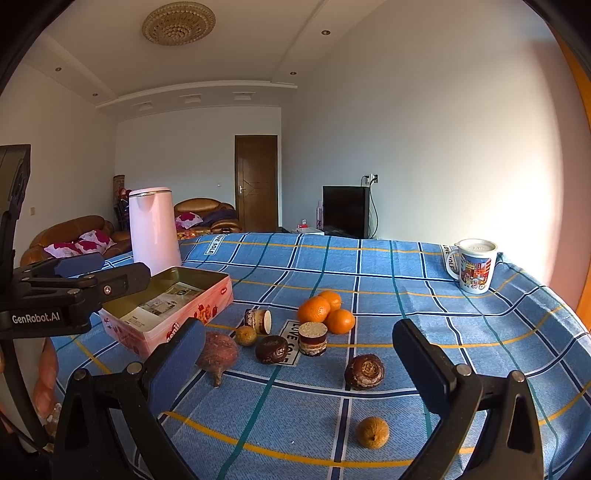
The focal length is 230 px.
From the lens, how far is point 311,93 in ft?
8.716

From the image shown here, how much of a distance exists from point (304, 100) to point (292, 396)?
12.092 feet

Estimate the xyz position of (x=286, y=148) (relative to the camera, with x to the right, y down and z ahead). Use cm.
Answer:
(-23.3, -201.9, 400.9)

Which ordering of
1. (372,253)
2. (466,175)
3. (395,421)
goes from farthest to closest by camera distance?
(466,175) > (372,253) > (395,421)

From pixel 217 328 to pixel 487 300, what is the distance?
0.491 meters

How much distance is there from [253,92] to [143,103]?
2.081 metres

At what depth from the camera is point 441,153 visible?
108.1 cm

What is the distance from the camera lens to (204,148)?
3799mm

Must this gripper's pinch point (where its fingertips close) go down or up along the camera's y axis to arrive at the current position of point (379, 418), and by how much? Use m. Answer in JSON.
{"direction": "down", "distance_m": 0.093}

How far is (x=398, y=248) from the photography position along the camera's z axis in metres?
0.515

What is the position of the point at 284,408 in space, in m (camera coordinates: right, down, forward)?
(-0.013, 0.141, 0.173)

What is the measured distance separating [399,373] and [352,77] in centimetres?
245.8

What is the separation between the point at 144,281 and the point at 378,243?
510 millimetres

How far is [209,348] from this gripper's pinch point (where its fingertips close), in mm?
132

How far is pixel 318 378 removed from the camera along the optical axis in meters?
0.213

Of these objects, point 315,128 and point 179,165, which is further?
point 179,165

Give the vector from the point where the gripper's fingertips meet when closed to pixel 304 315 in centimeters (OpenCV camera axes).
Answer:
(0.8, 4.5, 16.5)

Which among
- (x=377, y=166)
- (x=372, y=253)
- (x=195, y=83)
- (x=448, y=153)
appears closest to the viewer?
(x=372, y=253)

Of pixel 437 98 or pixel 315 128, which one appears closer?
pixel 437 98

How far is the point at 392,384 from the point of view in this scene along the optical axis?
7.50 inches

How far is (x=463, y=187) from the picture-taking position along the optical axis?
994mm

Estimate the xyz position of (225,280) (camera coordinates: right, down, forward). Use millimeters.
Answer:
(-123, 43, 366)

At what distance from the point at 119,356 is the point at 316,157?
3020 mm

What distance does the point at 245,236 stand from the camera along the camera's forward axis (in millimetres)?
617

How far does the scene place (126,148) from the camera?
3.165 metres

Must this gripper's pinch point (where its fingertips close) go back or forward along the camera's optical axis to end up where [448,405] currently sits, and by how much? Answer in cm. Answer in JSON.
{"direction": "back", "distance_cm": 7.9}
